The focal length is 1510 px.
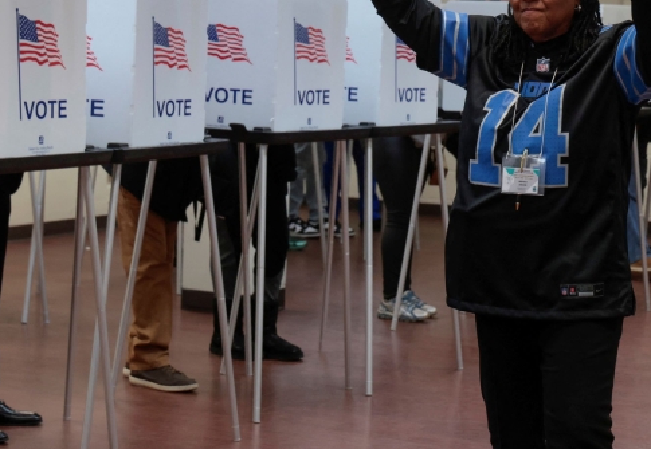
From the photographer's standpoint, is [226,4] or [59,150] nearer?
[59,150]

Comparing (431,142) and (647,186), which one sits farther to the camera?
(647,186)

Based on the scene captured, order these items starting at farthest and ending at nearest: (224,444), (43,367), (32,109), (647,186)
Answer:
(647,186) → (43,367) → (224,444) → (32,109)

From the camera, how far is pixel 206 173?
174 inches

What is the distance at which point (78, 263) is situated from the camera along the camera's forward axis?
4656 mm

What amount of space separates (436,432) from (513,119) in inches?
79.7

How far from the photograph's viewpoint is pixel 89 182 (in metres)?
4.16

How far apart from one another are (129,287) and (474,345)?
2.09m

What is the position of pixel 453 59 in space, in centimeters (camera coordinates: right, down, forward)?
(27, -34, 314)

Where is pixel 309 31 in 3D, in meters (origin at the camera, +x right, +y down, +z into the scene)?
(-0.05, -0.61, 4.80)

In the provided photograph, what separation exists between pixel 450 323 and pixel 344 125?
5.71 feet

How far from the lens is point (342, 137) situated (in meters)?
4.95

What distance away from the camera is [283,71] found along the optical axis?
185 inches

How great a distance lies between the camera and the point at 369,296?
5.05 metres

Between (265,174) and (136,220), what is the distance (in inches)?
27.5

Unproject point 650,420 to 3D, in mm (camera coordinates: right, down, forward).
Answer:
(1087, 655, 5014)

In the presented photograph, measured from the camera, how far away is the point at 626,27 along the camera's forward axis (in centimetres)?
291

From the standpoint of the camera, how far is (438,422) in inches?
194

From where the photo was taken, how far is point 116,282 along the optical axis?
24.2ft

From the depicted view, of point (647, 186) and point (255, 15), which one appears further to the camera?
point (647, 186)

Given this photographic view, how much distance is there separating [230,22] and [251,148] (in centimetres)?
75

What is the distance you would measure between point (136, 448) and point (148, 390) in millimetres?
740

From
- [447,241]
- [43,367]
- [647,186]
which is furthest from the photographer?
[647,186]
